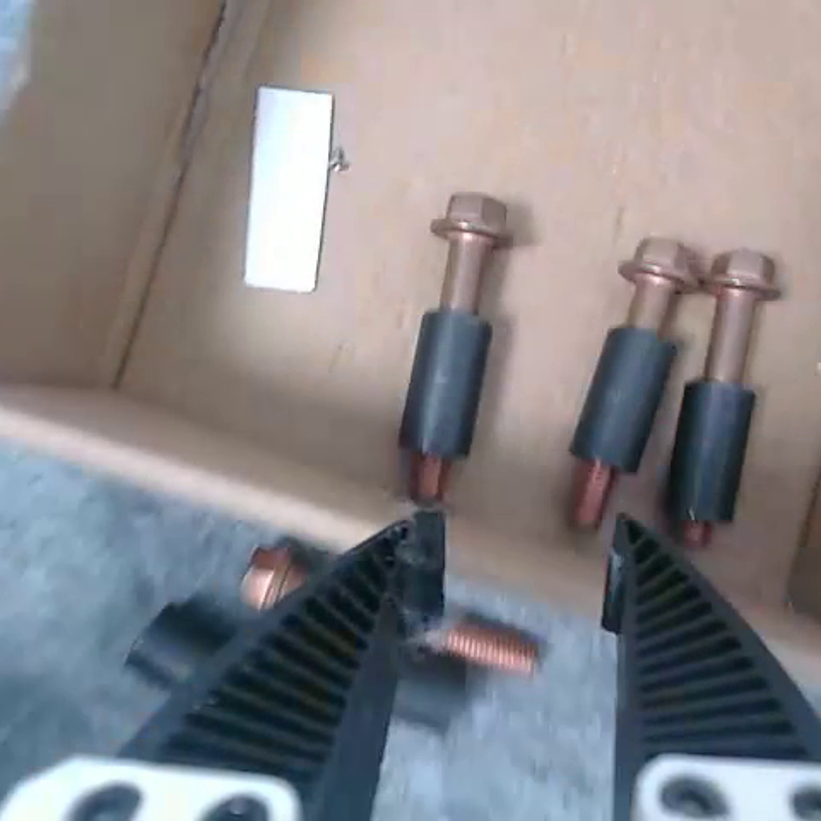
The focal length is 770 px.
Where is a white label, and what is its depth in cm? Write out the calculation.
Location: (288, 189)
Opposite edges: (281, 287), (296, 91)
Span in pixels = sqrt((296 - 281)**2 + (287 - 91)**2) = 197 px
Real span ~ 5.0 cm
Depth = focal length * real span / span in pixels = 770 * 5.0 / 197 = 19.5 cm
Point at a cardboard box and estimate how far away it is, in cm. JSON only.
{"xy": [50, 419], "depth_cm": 13.1}
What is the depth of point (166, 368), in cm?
19.3
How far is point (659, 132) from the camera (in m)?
0.209
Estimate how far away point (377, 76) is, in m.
0.201
